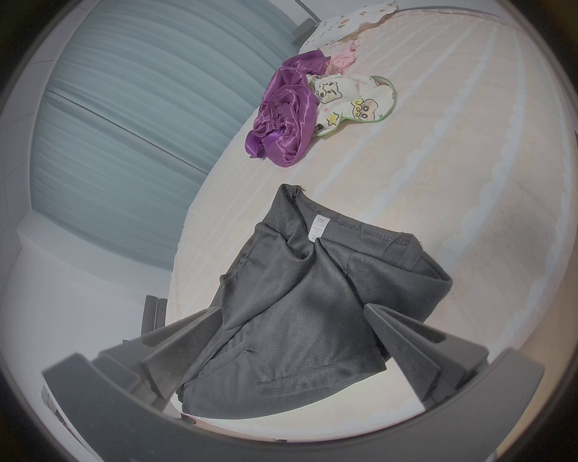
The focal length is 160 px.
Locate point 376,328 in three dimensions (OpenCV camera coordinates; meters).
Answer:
(0.051, 0.055, 0.074)

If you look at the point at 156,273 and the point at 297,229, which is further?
the point at 156,273

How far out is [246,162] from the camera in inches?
18.81

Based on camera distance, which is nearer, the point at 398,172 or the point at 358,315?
the point at 358,315

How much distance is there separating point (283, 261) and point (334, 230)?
0.065 metres

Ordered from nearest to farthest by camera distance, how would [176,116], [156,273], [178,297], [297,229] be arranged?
[297,229] → [178,297] → [176,116] → [156,273]

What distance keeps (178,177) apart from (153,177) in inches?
10.74

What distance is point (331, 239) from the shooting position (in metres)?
0.157

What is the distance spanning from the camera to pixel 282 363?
122 mm

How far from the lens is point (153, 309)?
146.5 cm

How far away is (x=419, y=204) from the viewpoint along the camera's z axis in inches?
4.19

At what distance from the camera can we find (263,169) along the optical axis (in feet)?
1.160

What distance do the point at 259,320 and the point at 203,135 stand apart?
160.0cm

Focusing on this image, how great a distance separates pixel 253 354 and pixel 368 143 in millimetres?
291

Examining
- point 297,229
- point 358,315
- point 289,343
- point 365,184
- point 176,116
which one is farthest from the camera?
point 176,116

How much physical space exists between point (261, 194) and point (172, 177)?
1564 mm

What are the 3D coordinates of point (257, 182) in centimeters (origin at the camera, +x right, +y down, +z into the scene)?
(-7.0, -11.2, 34.5)

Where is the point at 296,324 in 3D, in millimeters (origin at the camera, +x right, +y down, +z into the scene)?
(7, 87, 133)

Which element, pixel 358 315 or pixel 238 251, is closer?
pixel 358 315

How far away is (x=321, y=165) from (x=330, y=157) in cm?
1.8

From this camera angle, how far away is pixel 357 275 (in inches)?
4.84

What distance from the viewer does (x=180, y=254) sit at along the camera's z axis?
2.530 feet

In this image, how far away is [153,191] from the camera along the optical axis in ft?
4.253
